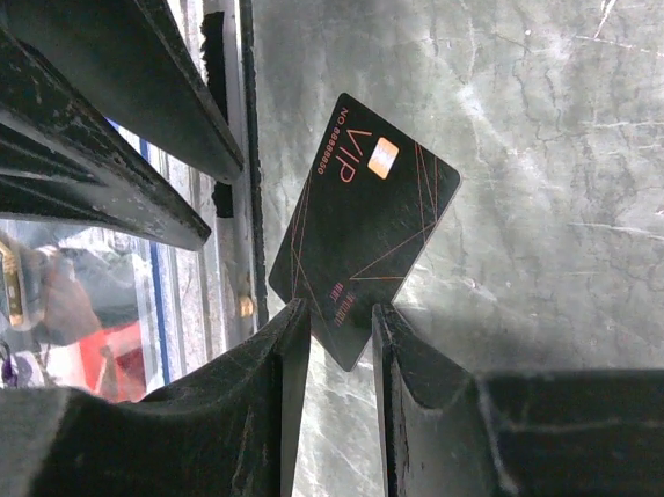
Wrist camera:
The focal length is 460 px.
Q: How far do I need to slide sideways to line up with the black VIP credit card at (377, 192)?
A: right 9 mm
Q: Given the gripper's current pointing direction, how far ahead of the fingertips is the black VIP credit card?
A. 9 mm
B. 16 mm
C. 6 mm
D. 27 mm
A: D. 27 mm
